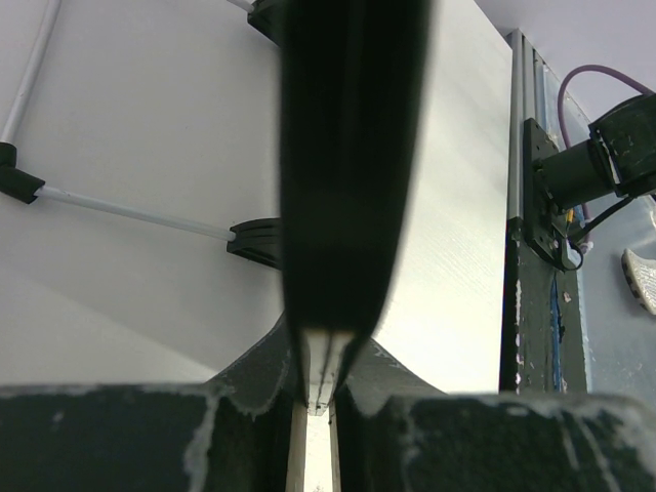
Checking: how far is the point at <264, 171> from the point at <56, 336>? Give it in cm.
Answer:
Around 13.7cm.
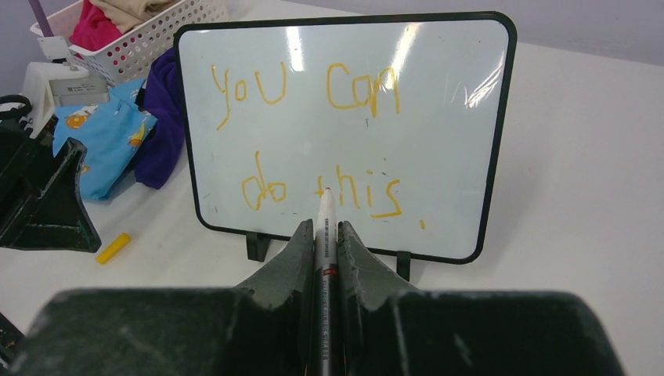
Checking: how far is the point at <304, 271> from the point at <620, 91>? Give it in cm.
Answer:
Around 58.1cm.
